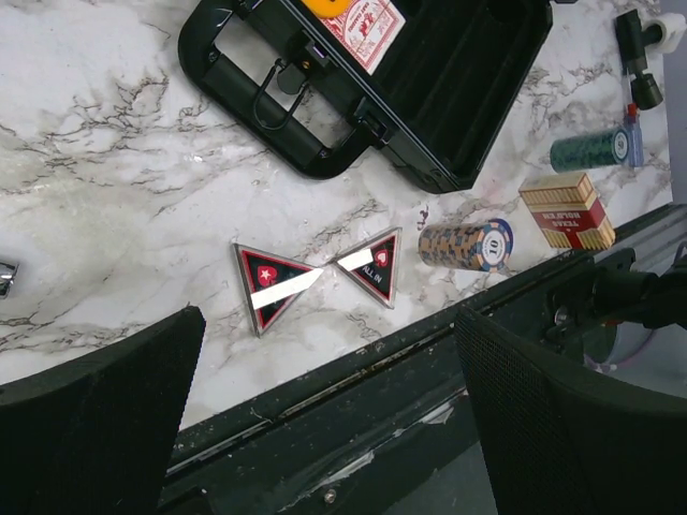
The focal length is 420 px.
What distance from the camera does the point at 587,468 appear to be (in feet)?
0.23

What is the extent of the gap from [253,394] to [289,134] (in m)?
0.19

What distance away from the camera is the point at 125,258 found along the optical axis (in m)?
0.26

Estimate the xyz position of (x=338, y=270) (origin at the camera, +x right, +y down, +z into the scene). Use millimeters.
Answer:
(-7, 7, 339)

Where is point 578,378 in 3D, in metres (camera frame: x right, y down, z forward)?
(0.046, 0.023, 0.084)

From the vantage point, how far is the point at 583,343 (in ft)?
1.76

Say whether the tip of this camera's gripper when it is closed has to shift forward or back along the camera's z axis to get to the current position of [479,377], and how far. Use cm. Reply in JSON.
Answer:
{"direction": "back", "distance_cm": 2.4}

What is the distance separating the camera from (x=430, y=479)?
0.40m

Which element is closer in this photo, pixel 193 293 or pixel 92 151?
pixel 92 151

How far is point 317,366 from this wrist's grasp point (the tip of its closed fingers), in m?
0.20

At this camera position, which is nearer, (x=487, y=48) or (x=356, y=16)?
(x=356, y=16)

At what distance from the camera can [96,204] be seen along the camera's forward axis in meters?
0.25

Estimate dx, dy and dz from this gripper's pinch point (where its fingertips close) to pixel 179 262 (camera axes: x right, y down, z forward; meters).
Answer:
(-0.103, -0.019, 0.125)

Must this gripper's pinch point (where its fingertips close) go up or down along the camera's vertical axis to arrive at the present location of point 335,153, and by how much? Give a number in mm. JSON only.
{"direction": "up", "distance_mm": 97}

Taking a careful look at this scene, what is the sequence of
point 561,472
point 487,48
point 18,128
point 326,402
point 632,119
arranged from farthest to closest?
point 632,119, point 487,48, point 326,402, point 18,128, point 561,472

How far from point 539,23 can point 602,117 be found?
0.22 meters

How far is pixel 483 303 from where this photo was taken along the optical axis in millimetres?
438

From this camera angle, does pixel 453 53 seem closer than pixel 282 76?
No

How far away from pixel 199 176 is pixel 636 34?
58.2cm

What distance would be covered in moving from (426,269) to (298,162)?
16.1 centimetres

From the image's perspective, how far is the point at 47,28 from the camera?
231 millimetres

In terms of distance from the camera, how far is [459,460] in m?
0.42

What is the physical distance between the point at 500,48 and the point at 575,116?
0.18m

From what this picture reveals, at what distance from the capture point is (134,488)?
0.336 feet

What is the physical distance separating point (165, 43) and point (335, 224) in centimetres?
16.7

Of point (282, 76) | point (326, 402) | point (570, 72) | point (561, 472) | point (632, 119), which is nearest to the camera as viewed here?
point (561, 472)

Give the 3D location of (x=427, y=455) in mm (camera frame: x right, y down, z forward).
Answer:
(77, 184, 399)
